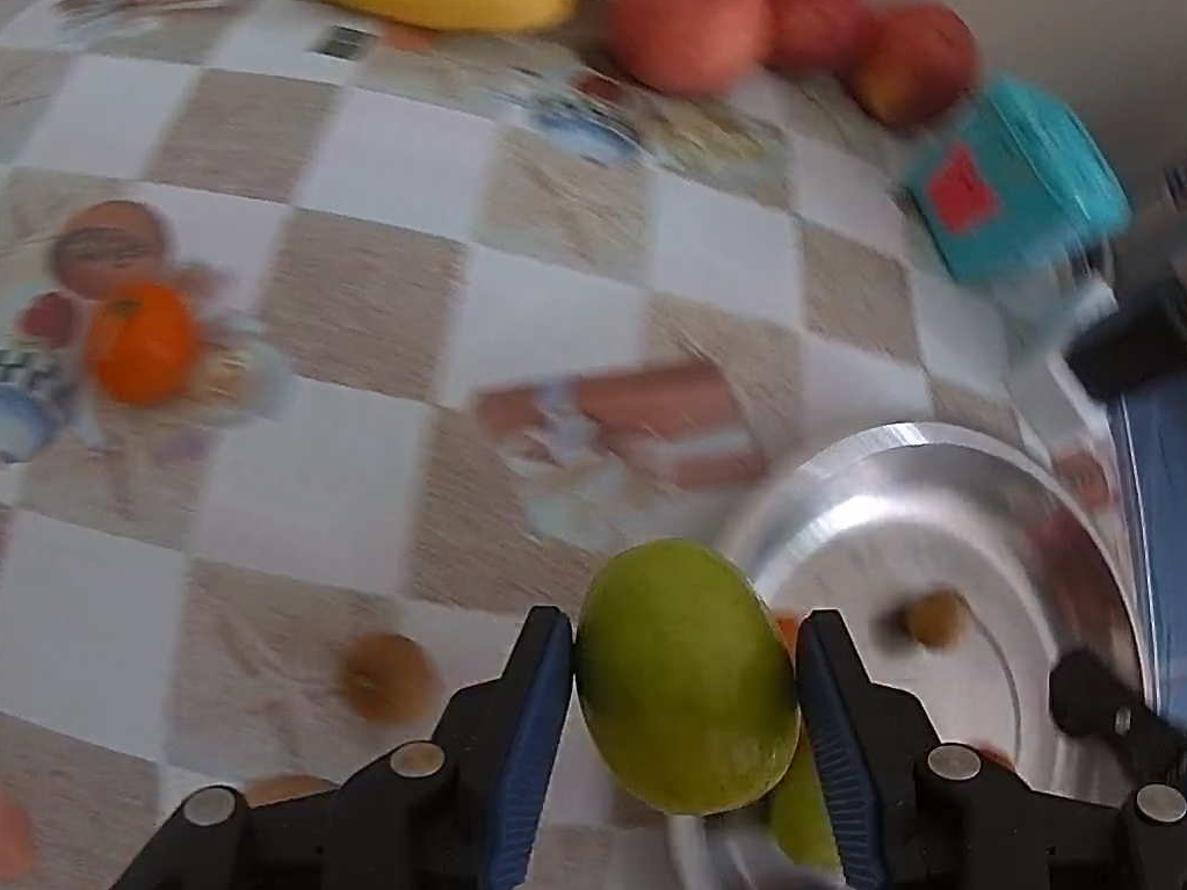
Is the small brown fruit at (389, 674) less or more of a hazard to an arm working on the left side of the view than to one on the right?
more

Imagine walking toward the camera from a point far beyond both objects along its line of sight. Which would you reach first, the green mango or the small brown fruit at (389, 674)?
the small brown fruit

If the small brown fruit at (389, 674) and the green mango were packed into a tray keeping their left-to-right order from the photo, which end would the green mango go in, left or right?
right

